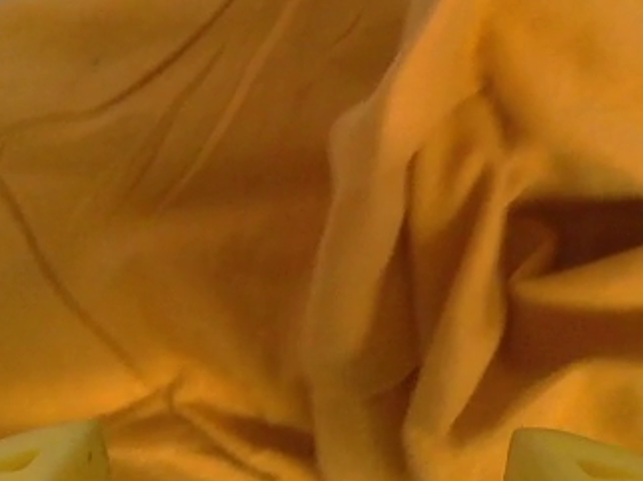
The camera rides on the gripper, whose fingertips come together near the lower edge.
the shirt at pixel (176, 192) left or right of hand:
Left
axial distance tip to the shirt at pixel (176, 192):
10 cm
